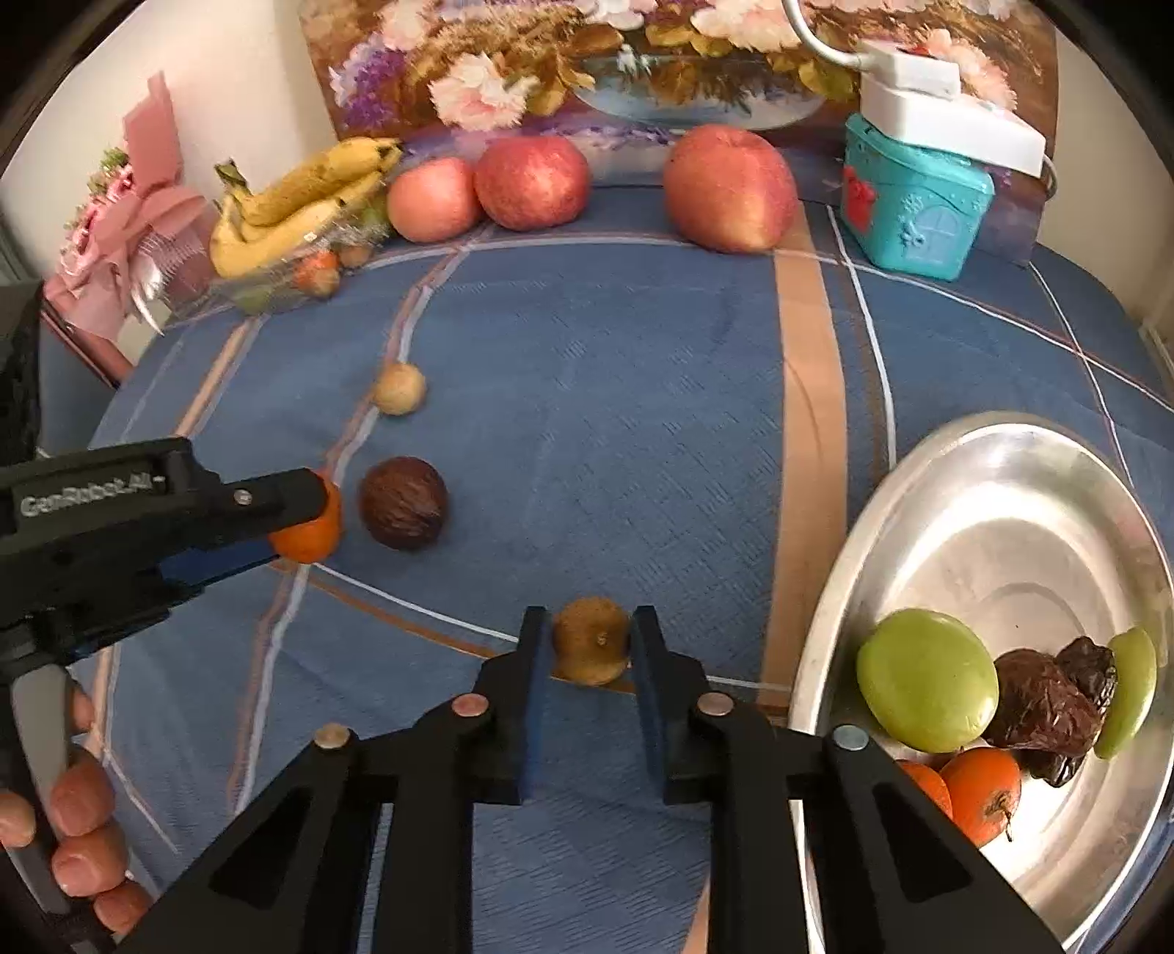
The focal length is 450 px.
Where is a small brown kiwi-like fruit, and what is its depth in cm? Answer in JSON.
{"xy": [591, 646], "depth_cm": 11.8}
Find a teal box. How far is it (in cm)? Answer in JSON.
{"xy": [916, 201], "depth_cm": 14.6}
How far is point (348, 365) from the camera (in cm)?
22.7
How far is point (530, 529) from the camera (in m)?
0.162
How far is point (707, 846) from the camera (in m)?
0.105
